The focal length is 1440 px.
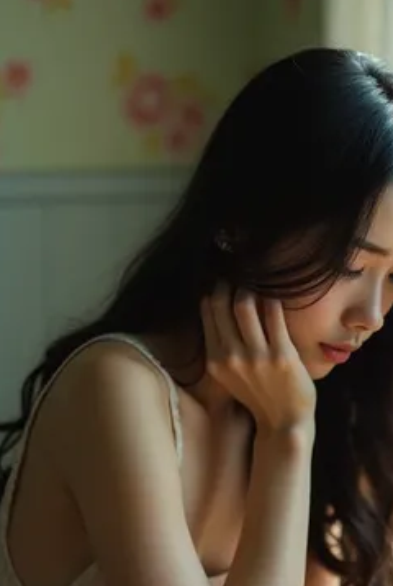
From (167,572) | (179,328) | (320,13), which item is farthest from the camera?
(320,13)

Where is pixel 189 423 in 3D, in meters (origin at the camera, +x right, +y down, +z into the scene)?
(-0.01, 0.14, 1.60)

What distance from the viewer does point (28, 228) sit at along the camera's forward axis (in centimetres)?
242

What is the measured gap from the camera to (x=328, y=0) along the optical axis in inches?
79.7

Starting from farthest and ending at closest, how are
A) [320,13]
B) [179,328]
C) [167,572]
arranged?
[320,13] > [179,328] > [167,572]

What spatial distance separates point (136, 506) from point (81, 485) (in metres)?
0.09

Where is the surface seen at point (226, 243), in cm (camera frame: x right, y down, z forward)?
(3, -5, 156)

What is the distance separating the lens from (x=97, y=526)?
1.44 m

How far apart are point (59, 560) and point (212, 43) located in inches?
47.5

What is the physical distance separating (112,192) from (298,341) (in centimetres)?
94

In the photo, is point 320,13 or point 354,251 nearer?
point 354,251

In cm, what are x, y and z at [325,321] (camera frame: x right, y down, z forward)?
(14, 3, 154)

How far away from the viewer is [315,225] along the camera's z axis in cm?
148

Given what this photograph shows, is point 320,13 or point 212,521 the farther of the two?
point 320,13

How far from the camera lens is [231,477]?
1667mm

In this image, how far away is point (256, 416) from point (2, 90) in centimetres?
102

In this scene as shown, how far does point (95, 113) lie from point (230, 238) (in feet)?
3.09

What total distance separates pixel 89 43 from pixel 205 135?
0.26 m

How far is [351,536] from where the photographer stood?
1724 mm

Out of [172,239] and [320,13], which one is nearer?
[172,239]

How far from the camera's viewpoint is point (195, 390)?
1.63 meters

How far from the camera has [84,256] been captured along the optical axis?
2.46 metres

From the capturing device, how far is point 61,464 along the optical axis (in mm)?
1532
